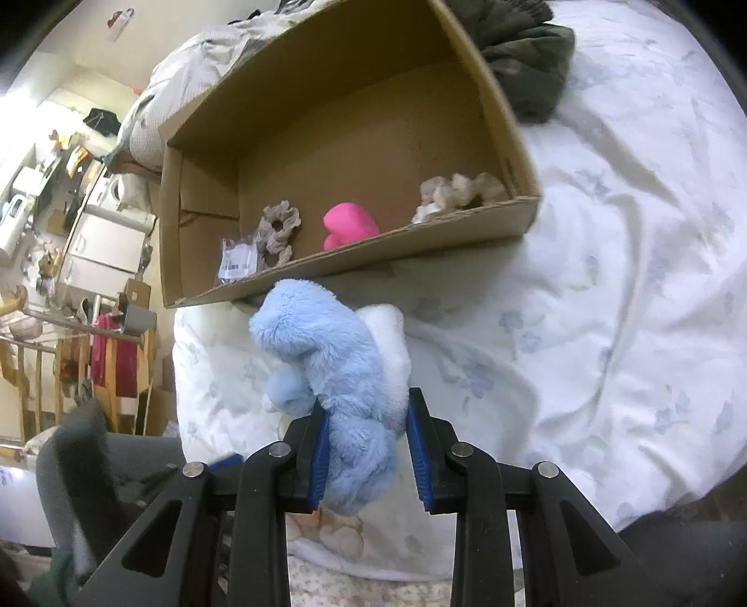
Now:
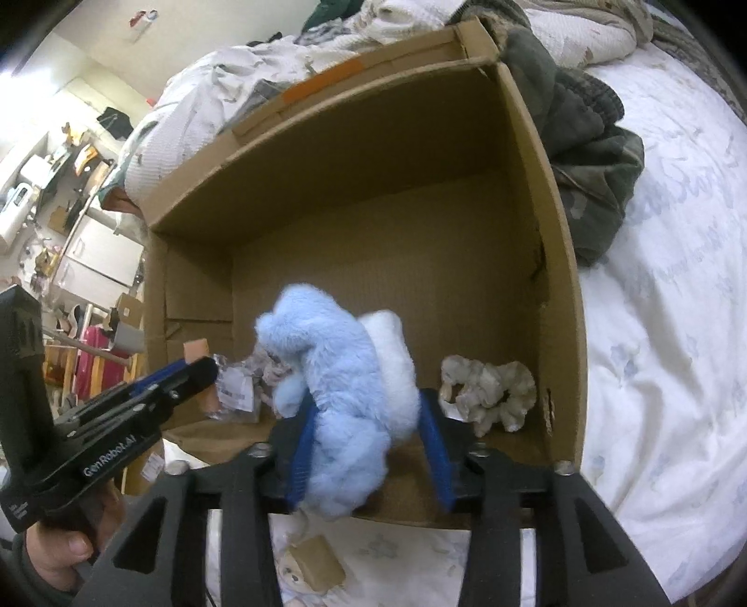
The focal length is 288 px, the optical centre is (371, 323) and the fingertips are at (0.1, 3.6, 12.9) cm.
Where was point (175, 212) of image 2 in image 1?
[187, 124]
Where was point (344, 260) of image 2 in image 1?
[331, 138]
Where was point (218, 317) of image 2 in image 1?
[226, 214]
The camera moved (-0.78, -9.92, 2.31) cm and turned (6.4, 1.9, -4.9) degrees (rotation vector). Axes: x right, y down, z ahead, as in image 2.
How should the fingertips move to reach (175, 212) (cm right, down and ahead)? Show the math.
Match in image 1: (187, 124)
Lens distortion: too large to triangulate
Depth ≈ 17.3 cm
Right of the camera ≈ -15.3 cm
Down from the camera ≈ -8.7 cm
From the fingertips = (right, down, depth) − fingertips = (-15.3, -8.7, 17.3) − (0.1, 3.6, 12.9) = (-15.4, -12.3, 4.4) cm
Between the fingers? no
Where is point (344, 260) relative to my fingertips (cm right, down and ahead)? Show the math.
Match in image 1: (331, 138)
Lens distortion: too large to triangulate
Depth ≈ 21.9 cm
Right of the camera = (x − centre x) × depth ÷ focal length = (344 − 371) × 21.9 ÷ 288 = -2.1 cm
Down from the camera = (y − centre y) × depth ÷ focal length = (260 − 323) × 21.9 ÷ 288 = -4.8 cm
From the fingertips = (right, down, depth) − fingertips = (-2.1, -4.8, 21.9) − (0.1, 3.6, 12.9) = (-2.2, -8.4, 9.0) cm
Between the fingers? no
